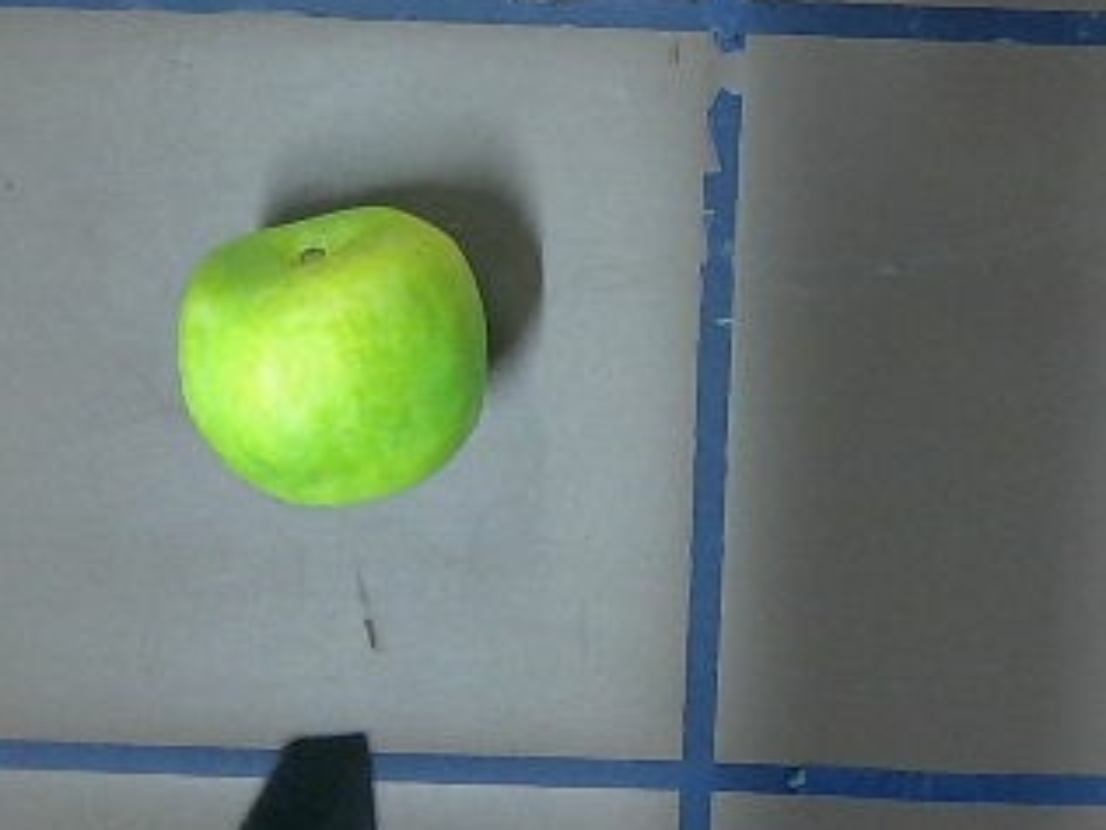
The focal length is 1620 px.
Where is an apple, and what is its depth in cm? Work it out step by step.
Pixel: (330, 330)
Endpoints: (180, 355), (484, 355)
Size in the image = 484 − 180 = 304 px
True size ≈ 7.8 cm
Distance = focal length × true size / size in the image = 1620 × 7.8 / 304 = 41.6 cm
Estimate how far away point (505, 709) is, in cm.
50.6
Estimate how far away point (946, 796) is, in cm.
51.1
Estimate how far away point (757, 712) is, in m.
0.51
